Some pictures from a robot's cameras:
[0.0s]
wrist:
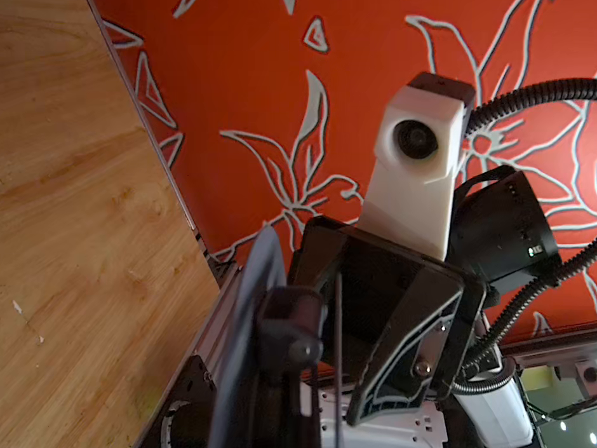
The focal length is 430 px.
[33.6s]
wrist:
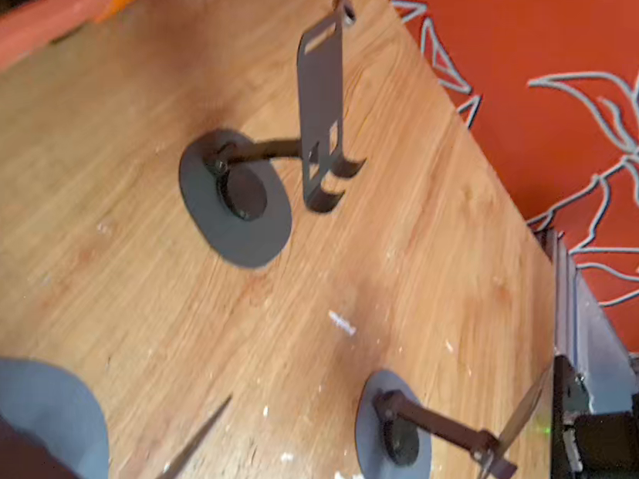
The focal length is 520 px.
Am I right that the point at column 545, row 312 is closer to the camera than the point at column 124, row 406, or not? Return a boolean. False
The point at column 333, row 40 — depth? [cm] 26.2 cm
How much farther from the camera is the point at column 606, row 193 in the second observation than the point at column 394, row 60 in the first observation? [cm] 14.3 cm
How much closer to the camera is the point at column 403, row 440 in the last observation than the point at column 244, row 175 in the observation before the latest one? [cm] 36.1 cm
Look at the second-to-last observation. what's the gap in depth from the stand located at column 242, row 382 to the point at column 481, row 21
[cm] 46.1 cm
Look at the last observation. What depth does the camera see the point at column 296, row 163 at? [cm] 37.5 cm
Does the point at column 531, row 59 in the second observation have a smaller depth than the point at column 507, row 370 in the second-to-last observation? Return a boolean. False
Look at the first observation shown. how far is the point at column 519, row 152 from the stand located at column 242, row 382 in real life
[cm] 63.8 cm
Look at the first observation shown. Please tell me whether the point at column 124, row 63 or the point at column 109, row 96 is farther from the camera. The point at column 124, row 63
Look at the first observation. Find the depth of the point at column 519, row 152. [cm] 61.9 cm
